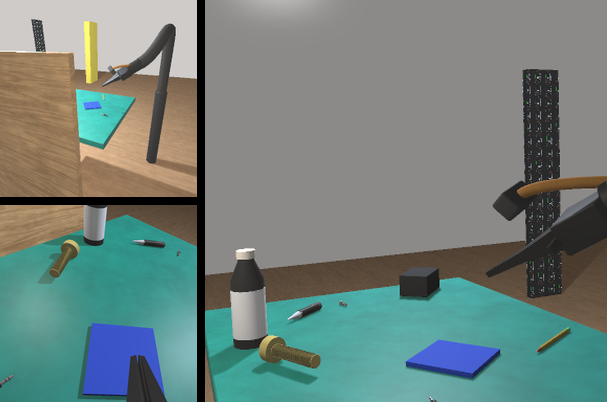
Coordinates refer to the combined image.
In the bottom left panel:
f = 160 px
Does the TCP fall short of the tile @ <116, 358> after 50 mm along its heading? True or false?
True
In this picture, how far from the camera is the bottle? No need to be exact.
About 395 mm from the camera.
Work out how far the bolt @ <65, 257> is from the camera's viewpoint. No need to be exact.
It's roughly 335 mm from the lens.
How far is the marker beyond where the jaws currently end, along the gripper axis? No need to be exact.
About 426 mm.
